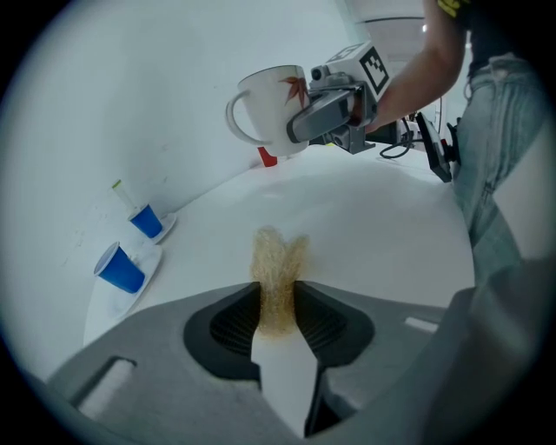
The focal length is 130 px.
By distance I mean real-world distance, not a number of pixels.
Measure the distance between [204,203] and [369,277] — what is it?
1.273ft

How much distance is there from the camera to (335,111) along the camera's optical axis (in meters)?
0.108

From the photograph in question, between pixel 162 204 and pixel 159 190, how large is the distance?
0.145ft

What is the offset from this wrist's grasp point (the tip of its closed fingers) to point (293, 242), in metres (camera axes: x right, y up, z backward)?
(0.013, 0.025, -0.064)

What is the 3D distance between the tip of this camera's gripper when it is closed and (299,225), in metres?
0.102

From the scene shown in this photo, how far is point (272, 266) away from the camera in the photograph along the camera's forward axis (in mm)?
104

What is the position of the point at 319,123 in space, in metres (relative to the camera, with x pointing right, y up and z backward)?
(0.043, 0.098, -0.112)

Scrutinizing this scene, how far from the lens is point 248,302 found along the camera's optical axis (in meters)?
0.078

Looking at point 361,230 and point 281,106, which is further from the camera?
point 361,230

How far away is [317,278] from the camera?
0.419 ft

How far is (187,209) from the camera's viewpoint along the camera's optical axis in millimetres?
340

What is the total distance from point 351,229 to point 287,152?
0.130 meters

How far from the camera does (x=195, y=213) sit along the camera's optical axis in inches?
12.24

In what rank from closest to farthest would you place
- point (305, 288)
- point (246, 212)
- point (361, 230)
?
point (305, 288), point (361, 230), point (246, 212)

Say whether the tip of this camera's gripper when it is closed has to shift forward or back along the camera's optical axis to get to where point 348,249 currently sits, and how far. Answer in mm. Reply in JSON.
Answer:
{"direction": "forward", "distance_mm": 35}

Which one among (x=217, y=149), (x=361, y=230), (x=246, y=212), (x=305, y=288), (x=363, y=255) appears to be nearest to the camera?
(x=305, y=288)

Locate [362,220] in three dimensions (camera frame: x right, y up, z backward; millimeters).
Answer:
(124, 1, -171)

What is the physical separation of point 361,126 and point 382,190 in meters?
0.136

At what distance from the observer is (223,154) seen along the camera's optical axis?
1.324 ft

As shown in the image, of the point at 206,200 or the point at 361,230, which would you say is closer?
the point at 361,230

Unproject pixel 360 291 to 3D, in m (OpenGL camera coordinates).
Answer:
(0.080, -0.068, -0.104)

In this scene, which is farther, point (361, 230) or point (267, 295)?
point (361, 230)

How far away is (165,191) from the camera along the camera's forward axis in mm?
323

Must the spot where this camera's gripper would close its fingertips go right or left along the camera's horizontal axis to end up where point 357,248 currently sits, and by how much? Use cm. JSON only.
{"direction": "right", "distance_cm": 8.8}

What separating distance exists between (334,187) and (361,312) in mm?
247

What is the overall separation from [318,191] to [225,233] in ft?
0.640

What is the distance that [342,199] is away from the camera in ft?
0.714
